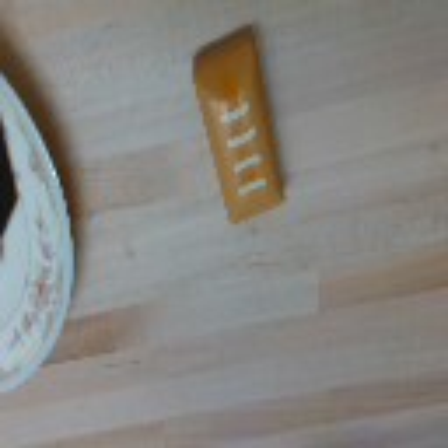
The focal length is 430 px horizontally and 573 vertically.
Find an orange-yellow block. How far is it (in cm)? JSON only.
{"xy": [239, 124], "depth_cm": 30.1}
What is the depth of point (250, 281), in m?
0.366
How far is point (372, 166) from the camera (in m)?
0.333
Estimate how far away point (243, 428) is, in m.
0.418
